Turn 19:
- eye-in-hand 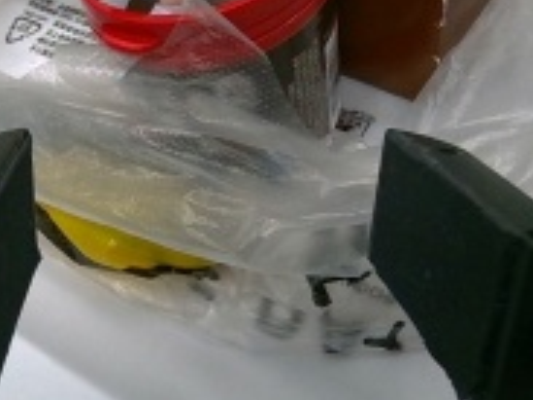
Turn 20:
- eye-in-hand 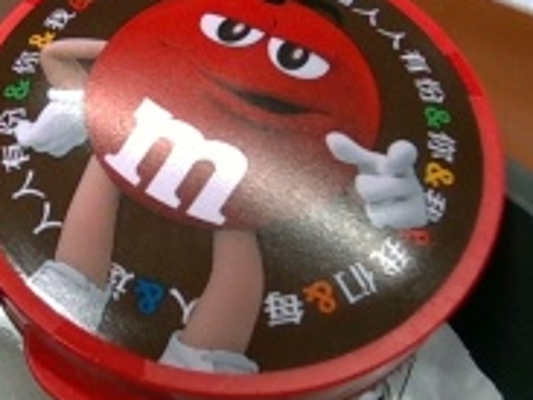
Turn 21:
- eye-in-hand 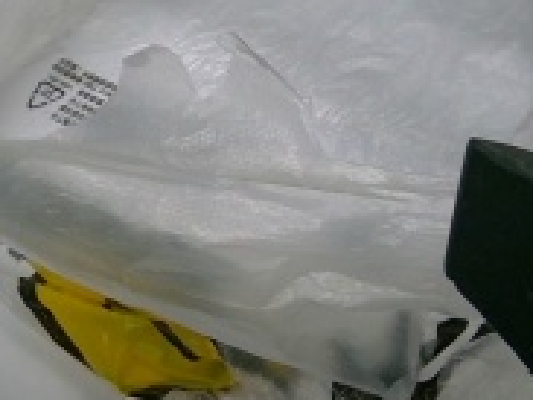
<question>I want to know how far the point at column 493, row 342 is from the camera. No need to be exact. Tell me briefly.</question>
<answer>Maybe 147 millimetres.</answer>
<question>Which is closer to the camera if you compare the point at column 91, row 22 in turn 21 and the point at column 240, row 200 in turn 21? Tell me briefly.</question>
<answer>Closer: the point at column 240, row 200 in turn 21</answer>
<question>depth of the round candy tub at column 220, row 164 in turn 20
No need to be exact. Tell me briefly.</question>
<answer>76 millimetres or so.</answer>
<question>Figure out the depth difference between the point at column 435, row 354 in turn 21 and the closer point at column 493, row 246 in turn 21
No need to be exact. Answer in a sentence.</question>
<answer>I'd say 48 millimetres.</answer>
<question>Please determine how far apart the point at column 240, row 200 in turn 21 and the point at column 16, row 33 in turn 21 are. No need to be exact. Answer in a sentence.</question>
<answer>I get 174 millimetres.</answer>
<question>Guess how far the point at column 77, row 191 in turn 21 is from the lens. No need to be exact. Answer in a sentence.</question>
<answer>It's roughly 149 millimetres from the lens.</answer>
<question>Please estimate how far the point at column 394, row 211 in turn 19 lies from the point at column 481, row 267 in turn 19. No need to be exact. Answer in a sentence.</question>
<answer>It's about 23 millimetres.</answer>
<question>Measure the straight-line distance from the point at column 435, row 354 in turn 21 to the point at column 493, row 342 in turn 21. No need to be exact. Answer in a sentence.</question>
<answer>I'd say 13 millimetres.</answer>
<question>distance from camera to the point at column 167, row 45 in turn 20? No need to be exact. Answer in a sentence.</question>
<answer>The point at column 167, row 45 in turn 20 sits about 83 millimetres away.</answer>
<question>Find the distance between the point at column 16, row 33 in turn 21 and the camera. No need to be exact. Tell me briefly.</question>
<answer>Approximately 260 millimetres.</answer>
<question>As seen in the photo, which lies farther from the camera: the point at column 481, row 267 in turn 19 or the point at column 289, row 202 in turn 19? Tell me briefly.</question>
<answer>The point at column 289, row 202 in turn 19, by depth.</answer>
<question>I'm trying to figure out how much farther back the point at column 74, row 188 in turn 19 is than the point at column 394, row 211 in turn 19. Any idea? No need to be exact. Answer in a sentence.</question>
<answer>The point at column 74, row 188 in turn 19 is farther by 44 millimetres.</answer>
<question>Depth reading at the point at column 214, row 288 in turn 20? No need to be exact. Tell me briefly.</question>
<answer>Looks like 69 millimetres.</answer>
